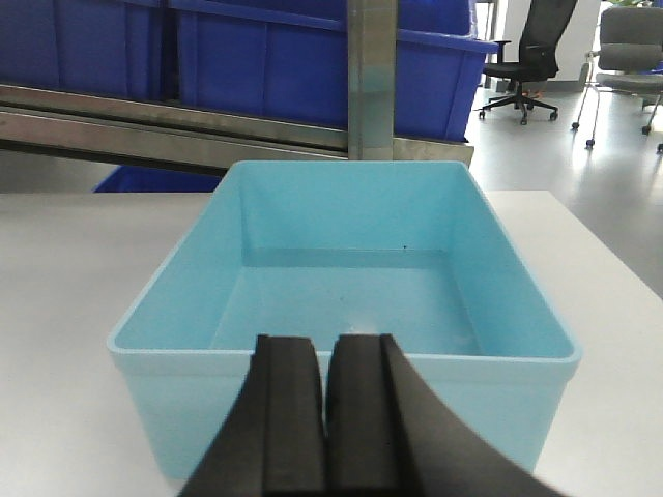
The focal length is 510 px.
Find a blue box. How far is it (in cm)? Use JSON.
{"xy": [321, 251], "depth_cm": 55.4}
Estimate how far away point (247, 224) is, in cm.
55.4
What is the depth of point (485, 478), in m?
0.07
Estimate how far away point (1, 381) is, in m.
0.39
